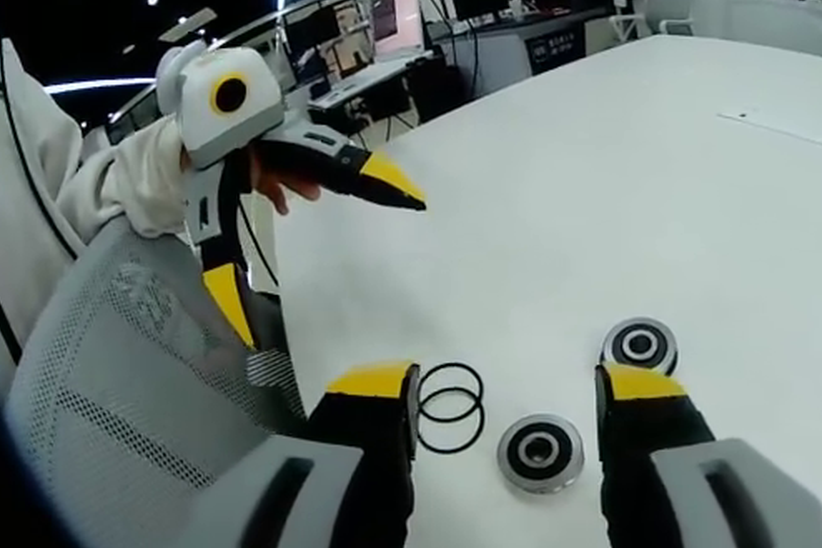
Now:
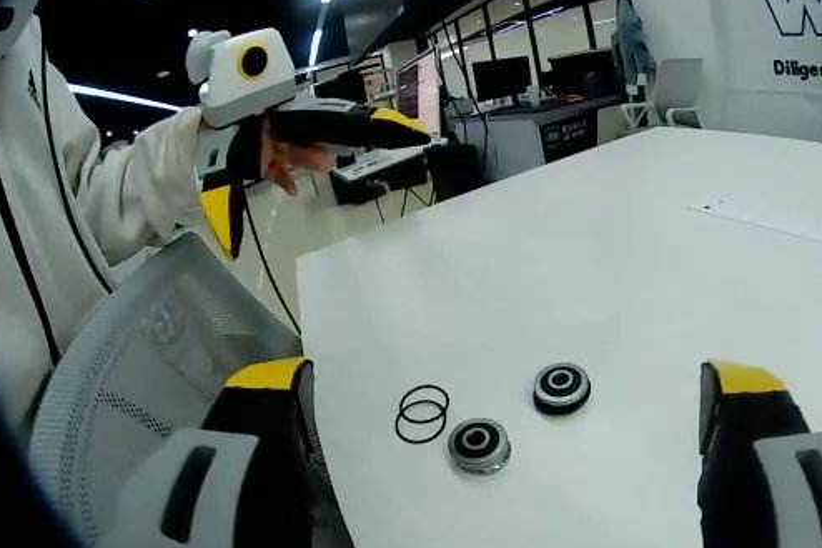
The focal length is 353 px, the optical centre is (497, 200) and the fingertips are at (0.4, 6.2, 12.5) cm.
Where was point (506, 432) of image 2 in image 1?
[582, 434]
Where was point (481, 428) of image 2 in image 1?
[545, 433]
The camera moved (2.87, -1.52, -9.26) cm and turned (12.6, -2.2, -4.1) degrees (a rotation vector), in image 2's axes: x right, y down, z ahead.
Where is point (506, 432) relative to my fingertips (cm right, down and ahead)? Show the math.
In image 1: (582, 434)
Lens distortion: large, but it has little effect on this depth
With the camera's turn undone = (582, 434) rotated by (-12.6, 2.2, 4.1) degrees = (592, 579)
Shift in y = 579 - 432 = 147 px
Pixels from centre = 579 - 200 = 379 px
Depth = (focal length * move down - pixels from centre * move ahead) / shift = (353 * (-1.52) - 379 * (-9.26)) / 147 = (-536.56 - (-3509.54)) / 147 = 2972.98 / 147 = 20.2 cm
Right of the camera ≈ 0.6 cm
Down from the camera ≈ 15.7 cm
Offset = (right, down, depth) - fingertips = (0.6, 15.7, 20.2) - (0.4, 6.2, 12.5) = (0.2, 9.5, 7.7) cm
Would closing now pinch that exact spot? no
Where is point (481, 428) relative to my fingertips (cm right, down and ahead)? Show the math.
In image 1: (545, 433)
Lens distortion: large, but it has little effect on this depth
With the camera's turn undone = (545, 433) rotated by (-12.6, 2.2, 4.1) degrees = (547, 572)
Shift in y = 572 - 428 = 144 px
Pixels from centre = 572 - 200 = 372 px
Depth = (focal length * move down - pixels from centre * move ahead) / shift = (353 * (-1.52) - 372 * (-9.26)) / 144 = (-536.56 - (-3444.72)) / 144 = 2908.16 / 144 = 20.2 cm
Right of the camera ≈ -1.1 cm
Down from the camera ≈ 15.4 cm
Offset = (right, down, depth) - fingertips = (-1.1, 15.4, 20.2) - (0.4, 6.2, 12.5) = (-1.5, 9.2, 7.7) cm
Would closing now pinch that exact spot? no
